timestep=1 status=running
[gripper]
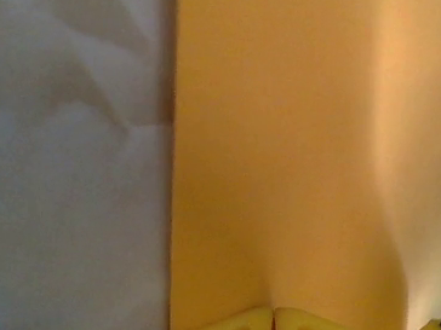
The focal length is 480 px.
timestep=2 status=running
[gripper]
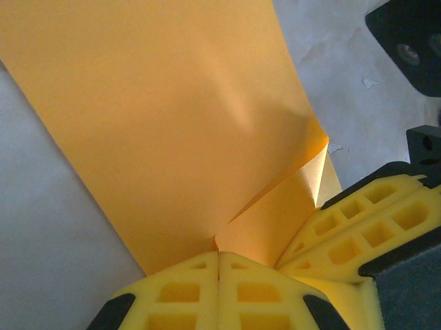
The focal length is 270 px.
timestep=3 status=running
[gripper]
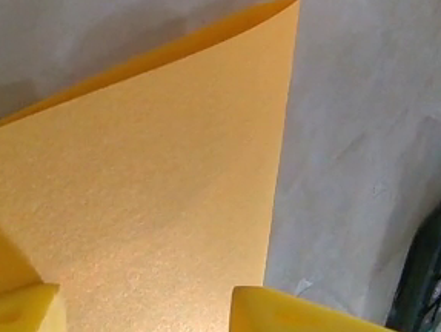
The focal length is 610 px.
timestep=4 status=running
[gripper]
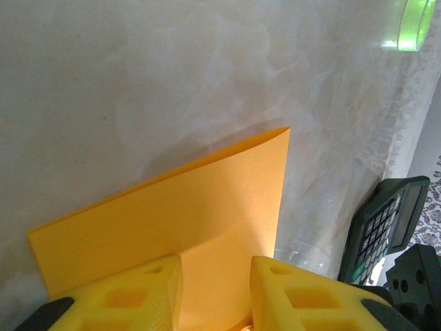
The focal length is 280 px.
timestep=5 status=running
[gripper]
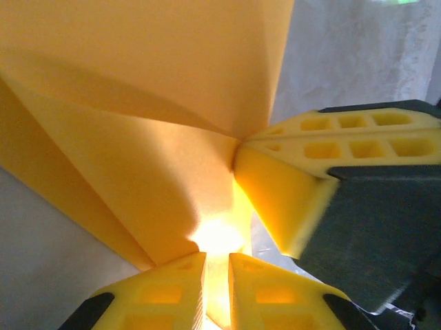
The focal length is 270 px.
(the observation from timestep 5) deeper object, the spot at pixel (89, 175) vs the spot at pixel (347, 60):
the spot at pixel (347, 60)
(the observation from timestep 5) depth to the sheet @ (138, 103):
6.9 cm
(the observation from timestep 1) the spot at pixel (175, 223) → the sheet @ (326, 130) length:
3.5 cm
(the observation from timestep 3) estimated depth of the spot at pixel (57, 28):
7.4 cm
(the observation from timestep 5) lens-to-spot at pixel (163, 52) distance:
7.1 cm
